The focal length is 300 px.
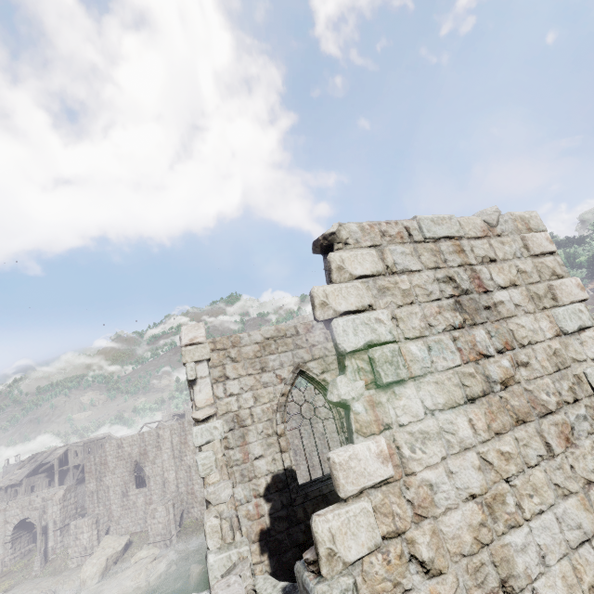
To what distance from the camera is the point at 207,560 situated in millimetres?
4000

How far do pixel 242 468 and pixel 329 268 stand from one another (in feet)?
20.5

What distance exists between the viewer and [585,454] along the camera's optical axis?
3641mm

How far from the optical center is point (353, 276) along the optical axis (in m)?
3.47

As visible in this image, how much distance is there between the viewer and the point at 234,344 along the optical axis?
836cm

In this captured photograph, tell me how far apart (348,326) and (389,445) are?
124 centimetres

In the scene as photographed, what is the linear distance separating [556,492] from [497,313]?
210cm

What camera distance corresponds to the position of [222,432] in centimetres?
584

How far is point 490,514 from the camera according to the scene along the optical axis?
3.01 meters

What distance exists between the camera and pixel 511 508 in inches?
122

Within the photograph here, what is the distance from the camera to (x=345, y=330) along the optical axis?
3162 millimetres

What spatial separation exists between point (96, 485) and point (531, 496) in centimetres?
4342

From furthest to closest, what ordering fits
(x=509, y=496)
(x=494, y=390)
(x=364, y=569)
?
(x=494, y=390)
(x=509, y=496)
(x=364, y=569)

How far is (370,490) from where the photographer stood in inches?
108

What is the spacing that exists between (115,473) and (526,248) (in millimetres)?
42806

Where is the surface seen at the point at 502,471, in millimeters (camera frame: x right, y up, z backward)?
(2232, -1889, -3225)

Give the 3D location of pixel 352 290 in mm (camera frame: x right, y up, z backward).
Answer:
(633, 69, -3402)

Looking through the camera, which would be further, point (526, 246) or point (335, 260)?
point (526, 246)

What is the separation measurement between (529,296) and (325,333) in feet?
18.6

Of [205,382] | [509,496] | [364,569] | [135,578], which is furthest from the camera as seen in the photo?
[135,578]

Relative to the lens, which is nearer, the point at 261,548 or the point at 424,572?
the point at 424,572

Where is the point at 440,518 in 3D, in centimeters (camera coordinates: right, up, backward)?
(138, -212, -285)

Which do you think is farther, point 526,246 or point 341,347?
point 526,246
